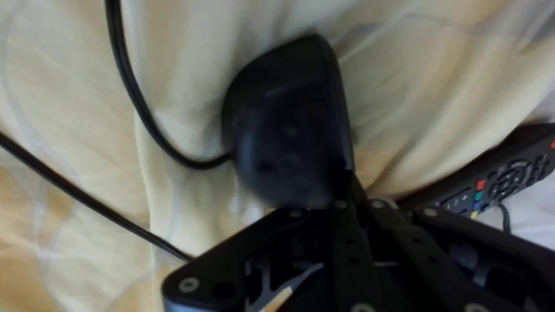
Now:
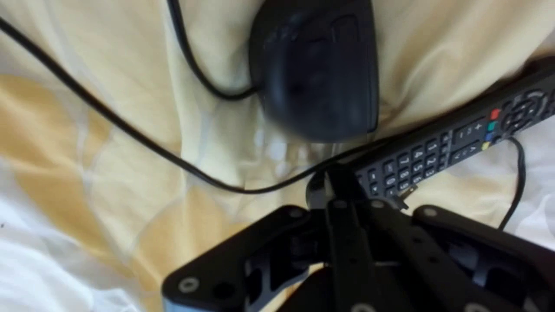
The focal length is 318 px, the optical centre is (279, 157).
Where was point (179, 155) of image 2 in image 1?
[148, 228]
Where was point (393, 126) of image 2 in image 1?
[378, 195]
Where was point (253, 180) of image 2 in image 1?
hidden
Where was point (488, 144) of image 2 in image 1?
[476, 212]
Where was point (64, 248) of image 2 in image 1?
out of view
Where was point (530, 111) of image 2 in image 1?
[516, 179]
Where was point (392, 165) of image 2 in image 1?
hidden
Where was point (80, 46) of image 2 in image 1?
[40, 122]
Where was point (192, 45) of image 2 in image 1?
[164, 122]
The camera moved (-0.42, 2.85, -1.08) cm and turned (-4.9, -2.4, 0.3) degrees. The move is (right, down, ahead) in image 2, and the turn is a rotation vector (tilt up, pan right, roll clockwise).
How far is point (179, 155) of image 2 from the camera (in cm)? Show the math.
Match in image 1: (148, 228)
Lens distortion: small
Without the rotation = (148, 228) rotated by (4.9, 2.4, -0.3) degrees = (165, 200)
Disparity in y = 200 - 155 = 45 px
Pixels from centre = 200 - 157 = 43 px
Depth = (focal length · move down - pixels from centre · move ahead) / disparity = (318 · 2.85 - 43 · (-1.08)) / 45 = (906.3 - (-46.44)) / 45 = 952.74 / 45 = 21.2 cm
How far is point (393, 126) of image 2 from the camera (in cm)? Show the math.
Match in image 1: (378, 195)
Lens distortion: small
Without the rotation = (378, 195) rotated by (4.9, 2.4, -0.3) degrees = (392, 167)
Disparity in y = 167 - 126 = 41 px
Pixels from centre = 167 - 157 = 10 px
Depth = (focal length · move down - pixels from centre · move ahead) / disparity = (318 · 2.85 - 10 · (-1.08)) / 41 = (906.3 - (-10.8)) / 41 = 917.1 / 41 = 22.4 cm
